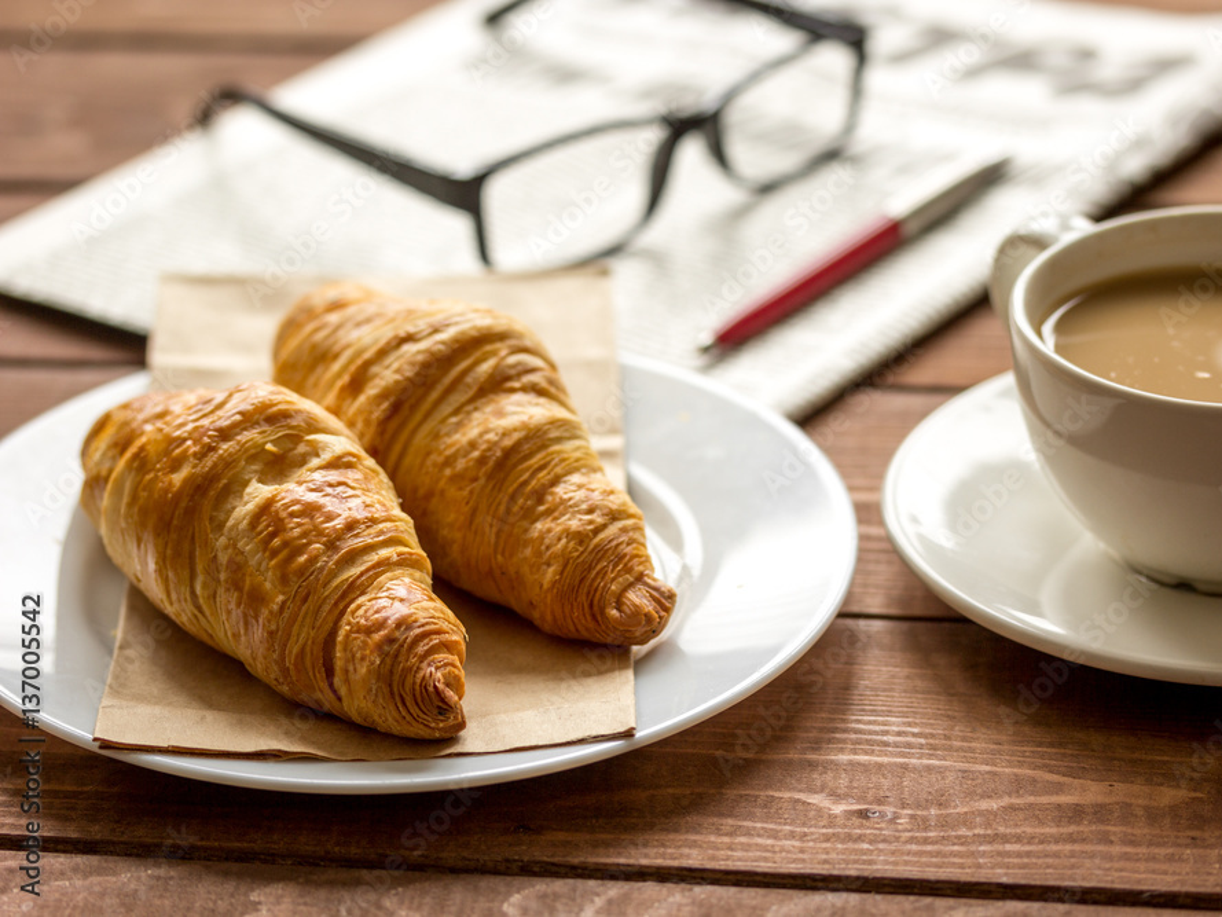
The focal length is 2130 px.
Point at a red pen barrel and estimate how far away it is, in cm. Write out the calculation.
Pixel: (814, 282)
Opposite edges: (716, 344), (901, 226)
Apparent span = sqrt((901 - 716)^2 + (344 - 226)^2) = 219 px
Real span: about 6.2 cm
Distance = focal length * real span / apparent span = 2130 * 6.2 / 219 = 60.3 cm
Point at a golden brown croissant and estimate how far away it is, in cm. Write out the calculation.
Pixel: (481, 457)
Opposite edges: (319, 289), (652, 635)
Apparent span = sqrt((652 - 319)^2 + (635 - 289)^2) = 480 px
Real span: about 10.6 cm
Distance = focal length * real span / apparent span = 2130 * 10.6 / 480 = 47.0 cm
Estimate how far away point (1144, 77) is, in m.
0.704
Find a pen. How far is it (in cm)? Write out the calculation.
Pixel: (863, 245)
Opposite edges: (704, 352), (1004, 157)
Apparent span = sqrt((1004 - 704)^2 + (352 - 157)^2) = 358 px
Real span: about 10.4 cm
Distance = focal length * real span / apparent span = 2130 * 10.4 / 358 = 61.9 cm
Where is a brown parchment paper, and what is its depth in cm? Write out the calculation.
Pixel: (499, 638)
Opposite edges: (239, 754), (561, 271)
Apparent span = sqrt((561 - 239)^2 + (754 - 271)^2) = 580 px
Real span: about 12.2 cm
Distance = focal length * real span / apparent span = 2130 * 12.2 / 580 = 44.8 cm
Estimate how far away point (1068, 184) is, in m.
0.646
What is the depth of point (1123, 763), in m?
0.434
